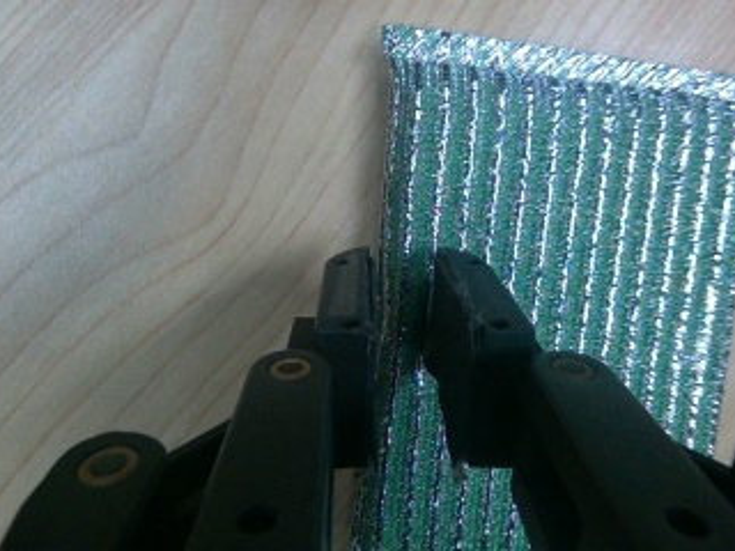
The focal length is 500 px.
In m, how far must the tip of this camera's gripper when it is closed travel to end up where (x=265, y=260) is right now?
0.03

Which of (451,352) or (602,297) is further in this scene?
(602,297)

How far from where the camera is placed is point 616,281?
113 millimetres

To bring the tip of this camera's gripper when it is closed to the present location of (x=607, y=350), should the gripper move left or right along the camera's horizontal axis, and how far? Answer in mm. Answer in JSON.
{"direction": "right", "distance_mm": 48}

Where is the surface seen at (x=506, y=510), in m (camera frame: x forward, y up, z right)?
(0.114, -0.054, 0.031)

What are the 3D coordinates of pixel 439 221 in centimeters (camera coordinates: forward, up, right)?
(10.4, 1.1, 1.5)

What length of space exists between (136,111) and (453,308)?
0.271ft

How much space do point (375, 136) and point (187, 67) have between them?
4.5cm

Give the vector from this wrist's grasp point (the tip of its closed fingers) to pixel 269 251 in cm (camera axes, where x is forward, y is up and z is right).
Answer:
(0.6, 0.8, -3.0)

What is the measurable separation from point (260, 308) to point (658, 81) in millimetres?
102

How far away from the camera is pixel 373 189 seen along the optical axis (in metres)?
0.11

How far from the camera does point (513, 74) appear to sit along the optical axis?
0.336 feet

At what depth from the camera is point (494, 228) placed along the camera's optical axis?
107mm

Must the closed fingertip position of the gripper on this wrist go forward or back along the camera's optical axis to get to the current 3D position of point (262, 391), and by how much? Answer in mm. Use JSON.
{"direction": "back", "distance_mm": 45}

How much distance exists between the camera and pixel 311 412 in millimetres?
63

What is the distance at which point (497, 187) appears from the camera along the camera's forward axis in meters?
0.10

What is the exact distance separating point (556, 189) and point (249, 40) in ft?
0.25

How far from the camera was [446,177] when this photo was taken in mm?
103

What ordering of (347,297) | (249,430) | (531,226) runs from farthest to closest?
1. (531,226)
2. (347,297)
3. (249,430)

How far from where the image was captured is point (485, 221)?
0.347 ft

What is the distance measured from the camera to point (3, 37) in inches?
4.12

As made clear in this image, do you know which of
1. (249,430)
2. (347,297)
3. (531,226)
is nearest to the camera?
(249,430)

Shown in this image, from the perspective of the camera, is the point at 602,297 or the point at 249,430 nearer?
the point at 249,430

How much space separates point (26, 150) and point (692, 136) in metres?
0.15

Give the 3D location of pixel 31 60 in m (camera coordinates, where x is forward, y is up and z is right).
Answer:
(0.106, 0.047, -0.073)

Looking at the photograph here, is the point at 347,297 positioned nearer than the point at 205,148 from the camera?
Yes

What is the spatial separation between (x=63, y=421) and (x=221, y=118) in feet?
0.26
